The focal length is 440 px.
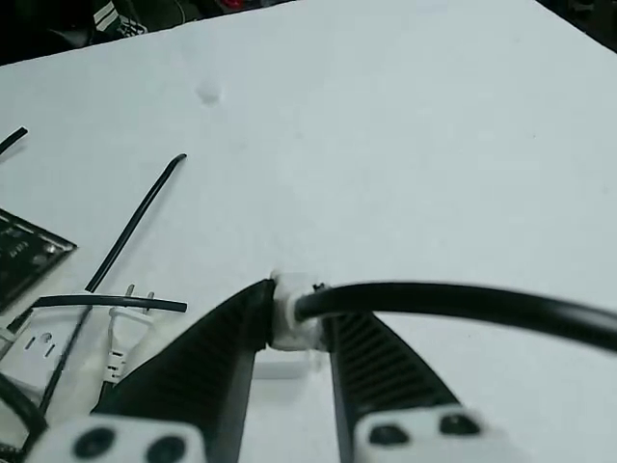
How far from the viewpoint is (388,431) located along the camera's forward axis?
0.258 feet

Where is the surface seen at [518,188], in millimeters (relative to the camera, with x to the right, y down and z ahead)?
(146, -25, 300)

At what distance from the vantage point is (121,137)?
1.077 ft

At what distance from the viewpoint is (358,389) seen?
91 millimetres

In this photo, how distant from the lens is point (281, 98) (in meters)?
0.351

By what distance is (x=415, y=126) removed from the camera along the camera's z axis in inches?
13.14

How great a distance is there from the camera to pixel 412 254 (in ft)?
0.897

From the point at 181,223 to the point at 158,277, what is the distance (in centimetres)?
4.0

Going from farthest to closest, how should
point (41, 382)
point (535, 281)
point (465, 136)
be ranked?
point (465, 136) > point (535, 281) > point (41, 382)

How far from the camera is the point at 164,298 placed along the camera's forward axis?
0.258 meters

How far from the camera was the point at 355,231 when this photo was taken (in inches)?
11.11

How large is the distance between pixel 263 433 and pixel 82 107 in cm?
27.9

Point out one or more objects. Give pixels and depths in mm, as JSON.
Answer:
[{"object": "white block", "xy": [284, 365], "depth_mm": 223}, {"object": "held plug", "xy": [287, 329], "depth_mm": 122}]

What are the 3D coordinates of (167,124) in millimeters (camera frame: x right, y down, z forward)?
(-104, -77, 335)

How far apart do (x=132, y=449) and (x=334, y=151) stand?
0.269 metres

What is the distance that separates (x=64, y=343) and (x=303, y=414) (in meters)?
0.126

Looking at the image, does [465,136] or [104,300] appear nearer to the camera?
[104,300]

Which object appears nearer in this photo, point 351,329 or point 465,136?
point 351,329
